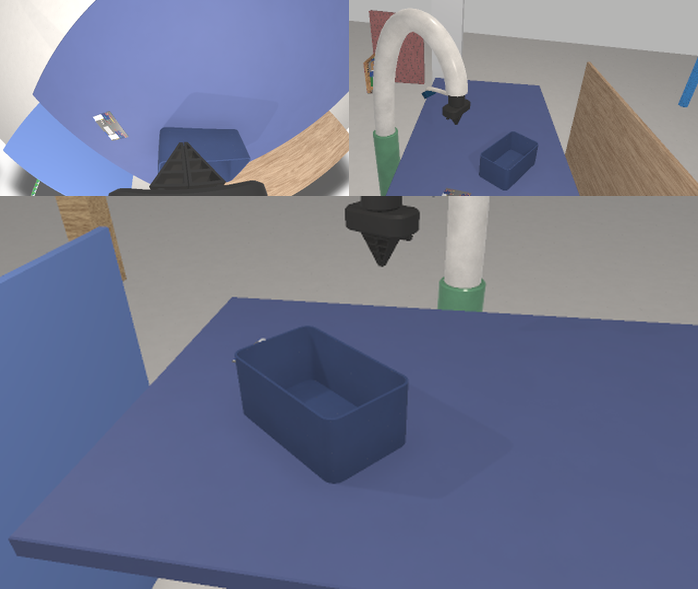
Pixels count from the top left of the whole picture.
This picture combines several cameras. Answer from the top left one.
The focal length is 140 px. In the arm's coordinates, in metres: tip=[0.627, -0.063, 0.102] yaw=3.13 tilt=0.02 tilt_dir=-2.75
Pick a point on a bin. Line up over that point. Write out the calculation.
Bin: at (207, 148)
Spot straight below the gripper: (174, 76)
Gap right in the picture: about 0.066 m
Gap up in the picture: about -0.131 m
Picture right, in the arm's axes = (cos(yaw), sin(yaw)) = (cos(3.13), sin(3.13)) = (-1.000, 0.012)
Picture up, in the arm's axes = (-sin(yaw), cos(yaw)) = (-0.012, -1.000)
Move = gap right * picture right + gap up * picture up = 0.066 * (-1.000, 0.012) + (-0.131) * (-0.012, -1.000) = (-0.064, 0.132) m
Target = tip + move = (0.627, -0.063) + (-0.064, 0.132) = (0.563, 0.069) m
Distance to move = sqrt((-0.064)^2 + 0.132^2) = 0.147 m
Already lined up (within 0.02 m)? 0.147 >= 0.02, so no
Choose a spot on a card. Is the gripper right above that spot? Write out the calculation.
Card: at (110, 126)
Spot straight below the gripper: (174, 76)
Gap right in the picture: about -0.150 m
Gap up in the picture: about -0.116 m
Picture right, in the arm's axes = (cos(yaw), sin(yaw)) = (cos(3.13), sin(3.13)) = (-1.000, 0.012)
Picture up, in the arm's axes = (-sin(yaw), cos(yaw)) = (-0.012, -1.000)
Move = gap right * picture right + gap up * picture up = -0.150 * (-1.000, 0.012) + (-0.116) * (-0.012, -1.000) = (0.151, 0.114) m
Target = tip + move = (0.627, -0.063) + (0.151, 0.114) = (0.778, 0.051) m
Distance to move = sqrt(0.151^2 + 0.114^2) = 0.189 m
Lined up (within 0.02 m)? 0.189 >= 0.02, so no
